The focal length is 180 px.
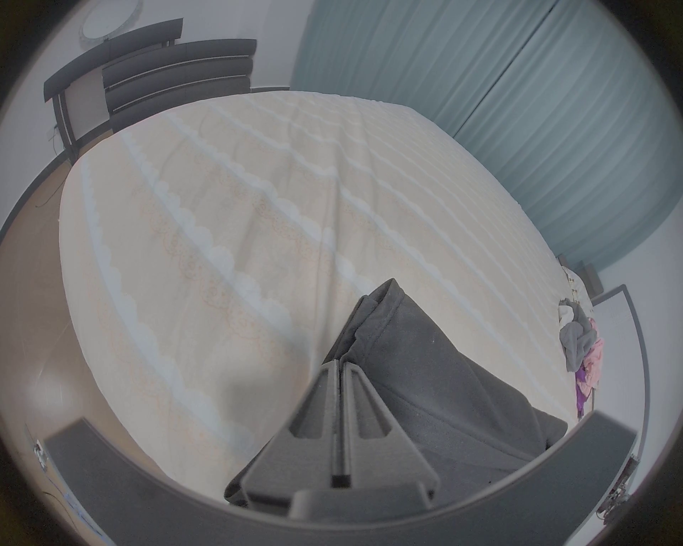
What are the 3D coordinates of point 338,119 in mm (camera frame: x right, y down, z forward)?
(-5, -325, 320)

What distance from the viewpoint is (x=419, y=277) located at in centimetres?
18.5

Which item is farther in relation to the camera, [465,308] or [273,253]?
[465,308]

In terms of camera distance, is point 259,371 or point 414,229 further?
point 414,229

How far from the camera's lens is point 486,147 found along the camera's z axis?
905mm

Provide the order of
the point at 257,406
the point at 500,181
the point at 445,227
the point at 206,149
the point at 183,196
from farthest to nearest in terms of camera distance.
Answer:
1. the point at 500,181
2. the point at 445,227
3. the point at 206,149
4. the point at 183,196
5. the point at 257,406

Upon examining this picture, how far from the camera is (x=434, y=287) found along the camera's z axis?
0.188 m

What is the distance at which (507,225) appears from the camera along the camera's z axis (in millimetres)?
428

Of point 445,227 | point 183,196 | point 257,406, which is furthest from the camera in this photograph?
point 445,227

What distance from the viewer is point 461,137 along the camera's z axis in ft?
3.160

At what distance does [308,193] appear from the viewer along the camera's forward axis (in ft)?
0.599

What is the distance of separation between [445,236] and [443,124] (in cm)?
136.7

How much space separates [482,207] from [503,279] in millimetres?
229

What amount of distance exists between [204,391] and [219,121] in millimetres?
342

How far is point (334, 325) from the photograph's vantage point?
0.133 meters

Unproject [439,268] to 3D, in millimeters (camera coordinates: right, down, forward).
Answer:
(118, -6, 205)

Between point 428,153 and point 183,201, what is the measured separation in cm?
53.9

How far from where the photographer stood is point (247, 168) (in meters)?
0.174

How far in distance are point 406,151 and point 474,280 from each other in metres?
0.308

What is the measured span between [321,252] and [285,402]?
11.6cm

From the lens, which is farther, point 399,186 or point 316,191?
point 399,186

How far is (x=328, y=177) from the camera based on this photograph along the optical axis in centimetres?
20.4

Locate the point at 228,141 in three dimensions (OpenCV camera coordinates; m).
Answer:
(-0.146, -0.172, 0.187)
